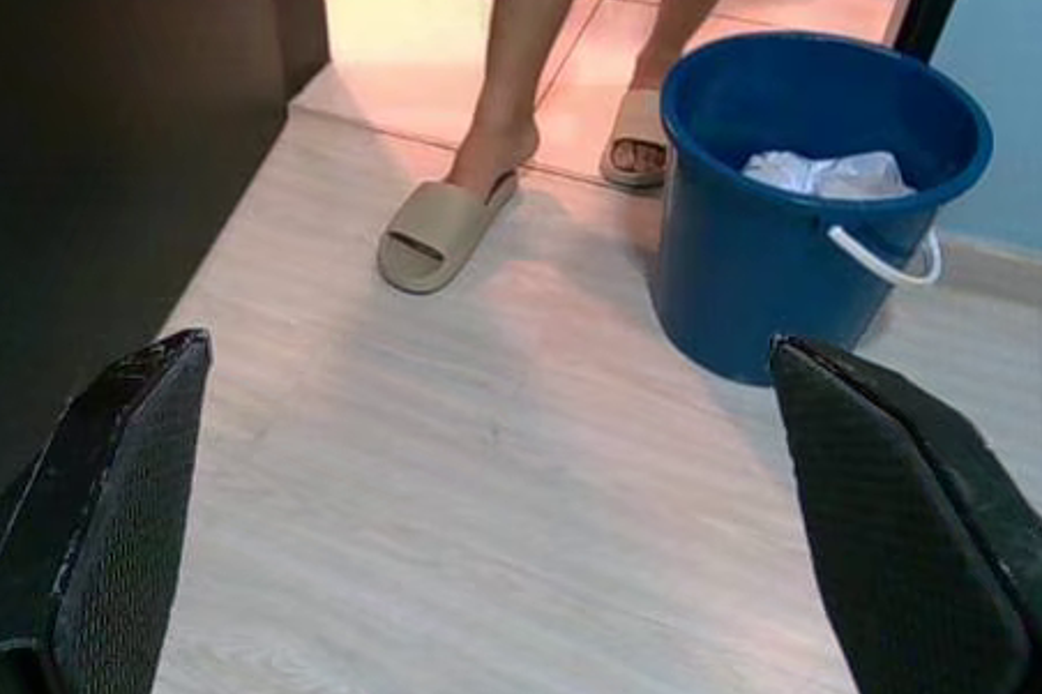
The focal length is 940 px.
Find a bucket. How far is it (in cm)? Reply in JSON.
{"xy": [812, 201], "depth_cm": 74.9}
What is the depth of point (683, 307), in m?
0.94
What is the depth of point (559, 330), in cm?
99.8
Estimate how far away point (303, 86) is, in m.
1.31
